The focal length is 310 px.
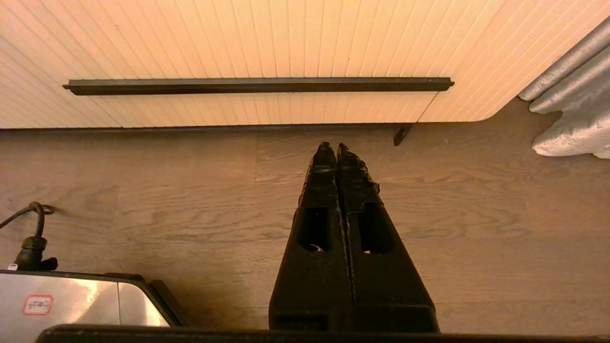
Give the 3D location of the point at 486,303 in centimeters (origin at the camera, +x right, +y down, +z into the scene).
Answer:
(38.5, 27.9, 64.8)

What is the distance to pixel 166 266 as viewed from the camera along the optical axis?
71.1 centimetres

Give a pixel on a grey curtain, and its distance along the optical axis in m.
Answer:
(567, 110), 0.760 m

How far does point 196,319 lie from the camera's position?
65.8 centimetres

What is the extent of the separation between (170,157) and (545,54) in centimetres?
81.8

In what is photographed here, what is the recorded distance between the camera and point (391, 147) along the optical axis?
2.586 ft

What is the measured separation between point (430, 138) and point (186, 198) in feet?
2.117

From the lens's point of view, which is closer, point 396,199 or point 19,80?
point 19,80

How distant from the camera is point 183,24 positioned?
0.405 m

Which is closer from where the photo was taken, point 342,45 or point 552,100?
point 342,45

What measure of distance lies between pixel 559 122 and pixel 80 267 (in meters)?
1.207

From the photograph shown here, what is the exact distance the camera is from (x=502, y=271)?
67.3 centimetres

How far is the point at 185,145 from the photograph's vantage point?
2.698ft

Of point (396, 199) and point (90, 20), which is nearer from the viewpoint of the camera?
point (90, 20)

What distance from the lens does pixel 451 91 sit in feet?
1.804

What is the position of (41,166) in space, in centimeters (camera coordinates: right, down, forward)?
(-70.2, -1.8, 80.0)

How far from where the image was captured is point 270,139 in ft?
2.707

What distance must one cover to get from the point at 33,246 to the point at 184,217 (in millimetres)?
303
